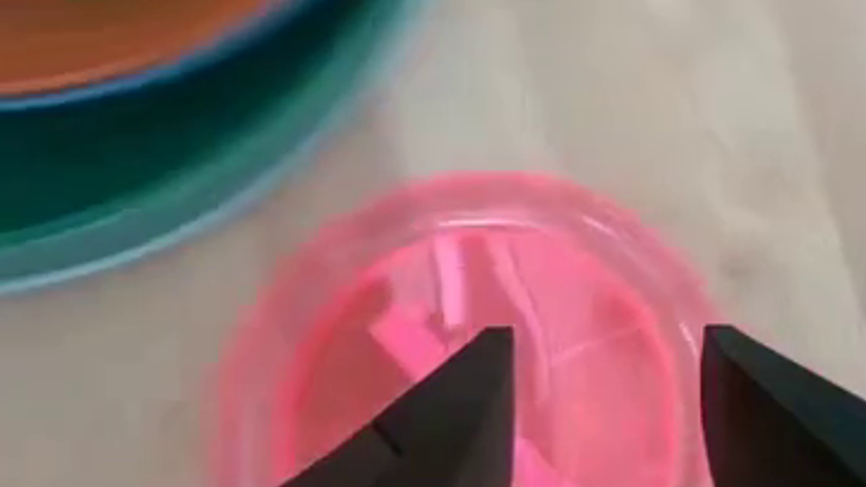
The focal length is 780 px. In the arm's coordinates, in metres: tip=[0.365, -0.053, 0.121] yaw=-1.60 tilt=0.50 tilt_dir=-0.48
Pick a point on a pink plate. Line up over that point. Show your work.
Pink plate: pixel (380, 363)
Going straight down, the gripper lands at: (461, 324)
Error right in the picture: about -0.025 m
Error up in the picture: about -0.012 m
Picture right, in the arm's axes = (cos(yaw), sin(yaw)) = (cos(-1.60), sin(-1.60)) = (-0.029, -1.000)
Picture up, in the arm's axes = (-sin(yaw), cos(yaw)) = (1.000, -0.029)
Move = error right * picture right + error up * picture up = -0.025 * (-0.029, -1.000) + (-0.012) * (1.000, -0.029) = (-0.011, 0.025) m
Target = tip + move = (0.365, -0.053) + (-0.011, 0.025) = (0.354, -0.028) m
Distance to move = sqrt((-0.011)^2 + 0.025^2) = 0.027 m
Lined up already (within 0.02 m)? 0.027 >= 0.02, so no
